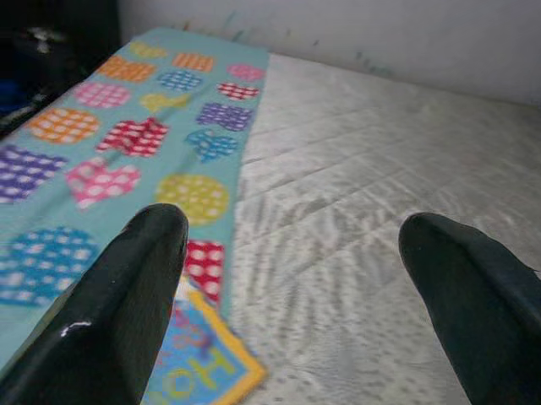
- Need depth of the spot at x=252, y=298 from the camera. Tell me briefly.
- 492 millimetres from the camera.
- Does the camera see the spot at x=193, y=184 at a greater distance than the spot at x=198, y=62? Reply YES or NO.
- NO
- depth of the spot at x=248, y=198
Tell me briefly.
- About 658 millimetres.
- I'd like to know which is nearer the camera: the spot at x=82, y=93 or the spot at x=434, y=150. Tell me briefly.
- The spot at x=82, y=93 is closer.
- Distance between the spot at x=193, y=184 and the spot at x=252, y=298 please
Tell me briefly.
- Approximately 264 millimetres.
